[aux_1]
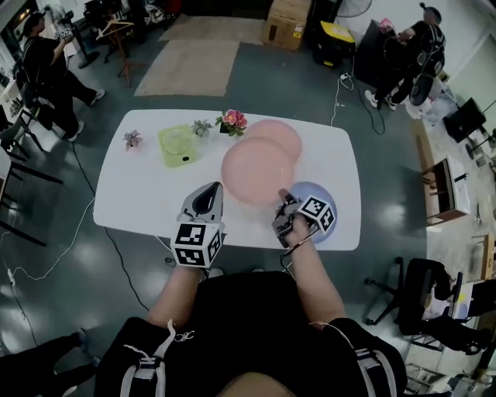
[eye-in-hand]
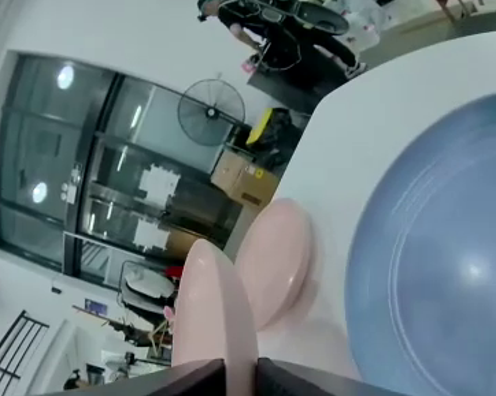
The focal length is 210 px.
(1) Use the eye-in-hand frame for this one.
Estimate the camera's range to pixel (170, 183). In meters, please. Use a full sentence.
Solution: The image puts pixel (170, 183) at a depth of 3.32 m.
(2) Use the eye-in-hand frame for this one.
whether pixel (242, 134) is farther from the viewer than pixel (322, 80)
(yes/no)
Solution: yes
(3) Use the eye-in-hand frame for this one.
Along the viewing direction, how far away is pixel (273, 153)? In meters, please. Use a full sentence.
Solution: Pixel (273, 153) is at a depth of 2.65 m.
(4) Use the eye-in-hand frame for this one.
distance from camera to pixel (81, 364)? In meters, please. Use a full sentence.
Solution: Along the camera's viewing axis, pixel (81, 364) is 3.27 m out.
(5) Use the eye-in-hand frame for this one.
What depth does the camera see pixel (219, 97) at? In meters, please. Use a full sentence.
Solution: From where the picture was taken, pixel (219, 97) is about 2.96 m away.
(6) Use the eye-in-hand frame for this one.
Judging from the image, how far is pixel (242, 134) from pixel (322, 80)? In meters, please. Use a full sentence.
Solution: The actual distance between pixel (242, 134) and pixel (322, 80) is close to 1.42 m.
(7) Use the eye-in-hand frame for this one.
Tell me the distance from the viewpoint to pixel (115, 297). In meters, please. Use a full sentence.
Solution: Pixel (115, 297) sits 3.29 m from the camera.
